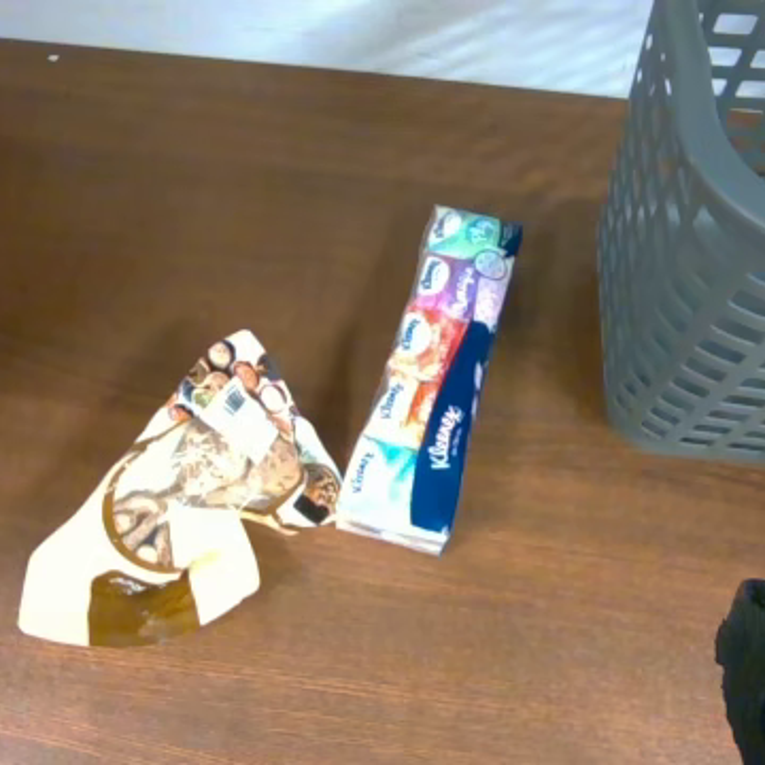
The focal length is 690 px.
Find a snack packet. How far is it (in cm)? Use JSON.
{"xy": [141, 570], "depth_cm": 42.3}
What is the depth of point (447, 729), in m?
0.421
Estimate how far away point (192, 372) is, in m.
0.449
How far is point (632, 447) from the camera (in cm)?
51.0
